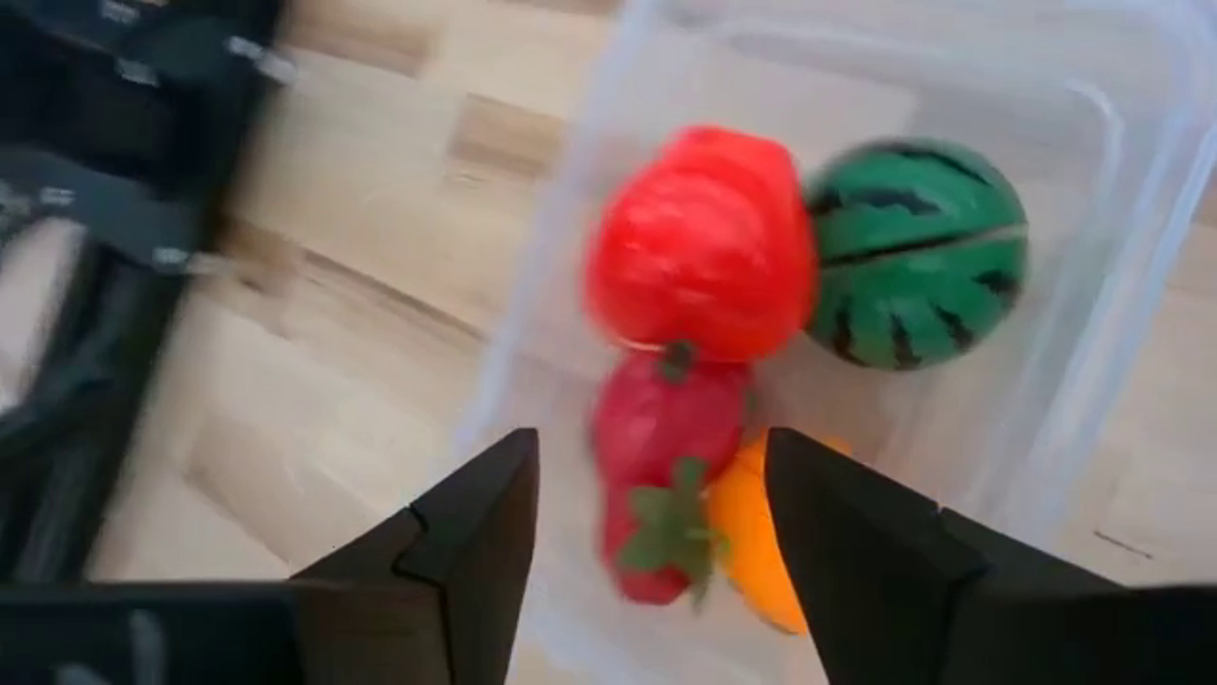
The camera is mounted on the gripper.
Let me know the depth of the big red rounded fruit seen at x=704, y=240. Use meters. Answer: Depth: 0.136 m.
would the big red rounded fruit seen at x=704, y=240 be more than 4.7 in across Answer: no
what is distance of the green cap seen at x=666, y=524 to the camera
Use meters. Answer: 0.157 m from the camera.
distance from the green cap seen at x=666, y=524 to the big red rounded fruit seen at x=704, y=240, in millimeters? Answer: About 72 mm.
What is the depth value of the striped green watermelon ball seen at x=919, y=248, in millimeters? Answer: It's roughly 141 mm from the lens.
